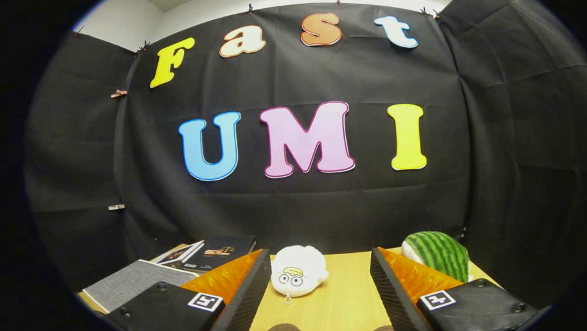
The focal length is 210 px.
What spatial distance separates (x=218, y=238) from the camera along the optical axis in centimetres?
59.7

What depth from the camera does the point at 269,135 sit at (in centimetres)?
79.0

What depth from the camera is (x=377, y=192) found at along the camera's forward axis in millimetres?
748

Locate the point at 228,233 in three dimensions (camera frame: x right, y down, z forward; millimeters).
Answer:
(-290, 328, 818)

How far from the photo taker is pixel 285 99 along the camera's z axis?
2.554 feet

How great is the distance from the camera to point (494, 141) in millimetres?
540

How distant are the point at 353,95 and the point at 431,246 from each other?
668 millimetres

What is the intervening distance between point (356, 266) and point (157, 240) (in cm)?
99.5

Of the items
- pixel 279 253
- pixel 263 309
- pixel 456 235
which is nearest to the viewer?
pixel 263 309

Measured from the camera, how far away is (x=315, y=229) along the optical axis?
0.781 metres

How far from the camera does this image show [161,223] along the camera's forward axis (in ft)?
2.796

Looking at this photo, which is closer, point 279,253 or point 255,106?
point 279,253

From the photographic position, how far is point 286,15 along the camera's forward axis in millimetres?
748

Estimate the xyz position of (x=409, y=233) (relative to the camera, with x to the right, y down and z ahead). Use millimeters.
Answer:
(482, 335, 734)

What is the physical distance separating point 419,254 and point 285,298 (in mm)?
340

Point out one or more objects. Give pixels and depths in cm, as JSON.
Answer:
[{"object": "white plush toy", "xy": [297, 272], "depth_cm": 42.3}, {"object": "wooden table", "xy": [331, 316], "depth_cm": 32.0}, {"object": "watermelon-patterned ball", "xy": [438, 253], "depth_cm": 31.3}]

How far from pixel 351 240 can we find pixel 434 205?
401 mm
